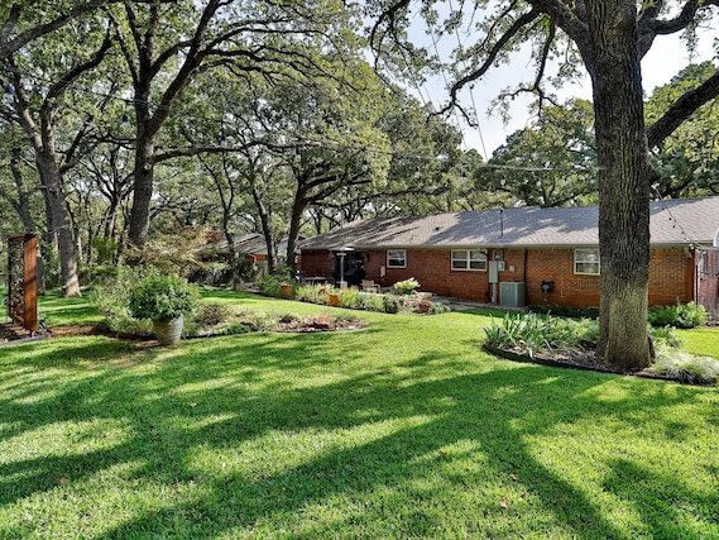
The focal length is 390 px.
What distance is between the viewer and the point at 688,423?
13.9ft

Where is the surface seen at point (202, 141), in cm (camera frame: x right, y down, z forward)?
(-768, -633, 1938)

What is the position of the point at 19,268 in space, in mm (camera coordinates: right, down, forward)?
(-7767, -29, 9095)

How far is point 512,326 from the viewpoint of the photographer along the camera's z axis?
7767mm

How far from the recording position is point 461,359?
6.89 meters

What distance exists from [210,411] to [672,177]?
79.3 feet

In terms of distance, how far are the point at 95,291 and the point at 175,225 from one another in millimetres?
15376

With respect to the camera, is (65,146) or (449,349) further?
(65,146)

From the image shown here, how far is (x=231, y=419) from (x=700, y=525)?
162 inches

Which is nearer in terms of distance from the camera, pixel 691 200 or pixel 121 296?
pixel 121 296

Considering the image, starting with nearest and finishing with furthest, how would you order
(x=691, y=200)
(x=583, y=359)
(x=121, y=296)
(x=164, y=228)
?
(x=583, y=359) < (x=121, y=296) < (x=691, y=200) < (x=164, y=228)

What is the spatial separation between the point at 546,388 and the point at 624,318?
6.72ft

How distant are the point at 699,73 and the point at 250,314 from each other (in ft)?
66.0

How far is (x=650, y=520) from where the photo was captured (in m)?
2.68

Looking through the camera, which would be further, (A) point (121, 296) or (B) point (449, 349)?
(A) point (121, 296)

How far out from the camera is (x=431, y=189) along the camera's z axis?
21022 mm

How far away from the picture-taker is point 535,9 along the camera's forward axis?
780cm

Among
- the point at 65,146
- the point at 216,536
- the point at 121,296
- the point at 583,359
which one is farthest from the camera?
the point at 65,146

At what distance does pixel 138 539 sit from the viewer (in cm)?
252

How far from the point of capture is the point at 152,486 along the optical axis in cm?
308

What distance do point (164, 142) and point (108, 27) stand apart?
24.9ft

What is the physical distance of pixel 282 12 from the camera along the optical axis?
10.9 m

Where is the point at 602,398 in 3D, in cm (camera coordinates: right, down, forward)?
(309, 164, 495)
